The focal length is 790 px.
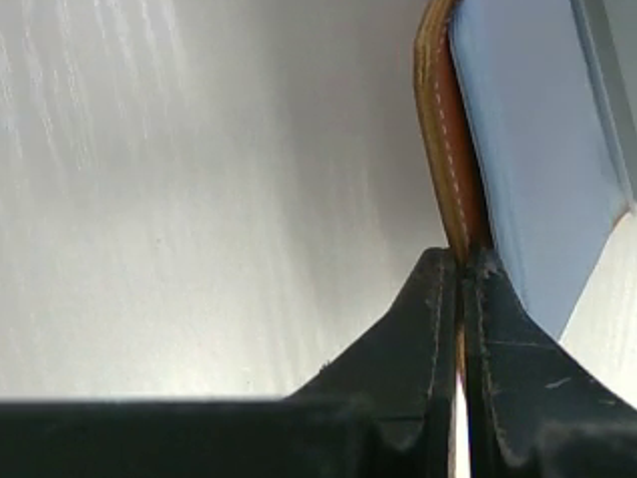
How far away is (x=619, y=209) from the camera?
193 millimetres

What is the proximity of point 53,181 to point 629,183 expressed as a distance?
5.23 inches

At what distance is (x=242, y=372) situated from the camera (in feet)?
0.664

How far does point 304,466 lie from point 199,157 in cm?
14.4

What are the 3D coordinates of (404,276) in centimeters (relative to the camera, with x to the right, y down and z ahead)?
(2.3, 0.9, 20.4)

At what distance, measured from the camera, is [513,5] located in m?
0.136

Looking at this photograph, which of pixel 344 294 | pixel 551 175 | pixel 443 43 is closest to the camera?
pixel 443 43

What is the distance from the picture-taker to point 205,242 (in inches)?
7.21

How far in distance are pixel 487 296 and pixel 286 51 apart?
80mm

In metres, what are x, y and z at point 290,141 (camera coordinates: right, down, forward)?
(-0.006, -0.022, 0.178)

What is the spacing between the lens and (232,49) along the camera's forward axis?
165 millimetres

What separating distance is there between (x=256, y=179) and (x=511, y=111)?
0.219 ft

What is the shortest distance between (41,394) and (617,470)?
17.5cm

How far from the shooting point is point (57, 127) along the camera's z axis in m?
0.163

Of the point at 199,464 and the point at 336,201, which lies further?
the point at 336,201

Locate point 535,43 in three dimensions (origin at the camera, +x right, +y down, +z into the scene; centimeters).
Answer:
(4.1, -3.8, 14.4)

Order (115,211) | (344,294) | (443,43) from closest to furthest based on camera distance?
1. (443,43)
2. (115,211)
3. (344,294)

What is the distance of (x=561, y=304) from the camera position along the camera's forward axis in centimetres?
15.9

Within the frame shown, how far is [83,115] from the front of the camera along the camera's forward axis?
0.535ft

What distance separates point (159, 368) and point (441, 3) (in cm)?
11.3

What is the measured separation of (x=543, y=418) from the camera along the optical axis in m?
0.072

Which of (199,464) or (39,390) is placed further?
(39,390)

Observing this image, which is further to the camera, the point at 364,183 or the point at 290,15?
the point at 364,183
